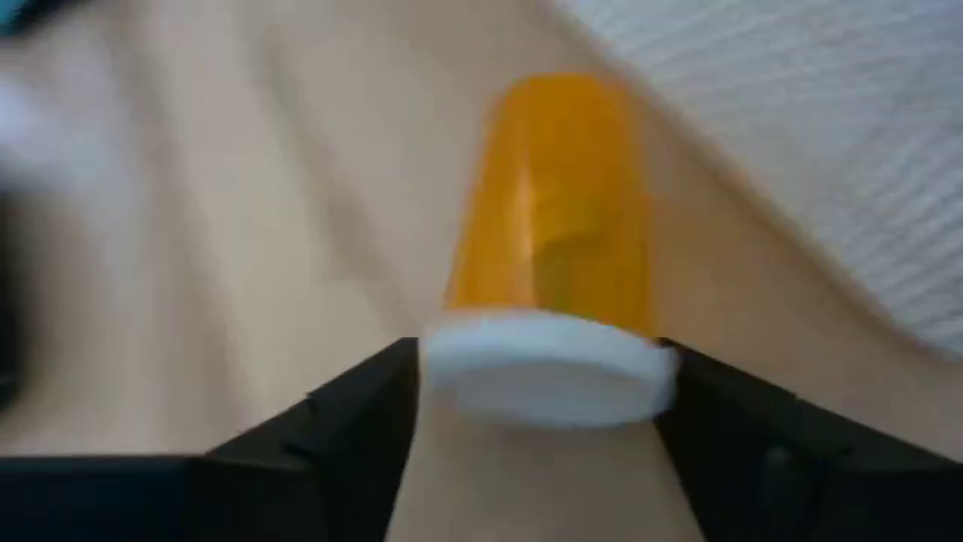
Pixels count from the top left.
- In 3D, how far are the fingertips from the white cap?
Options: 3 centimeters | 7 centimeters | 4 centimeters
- 3 centimeters
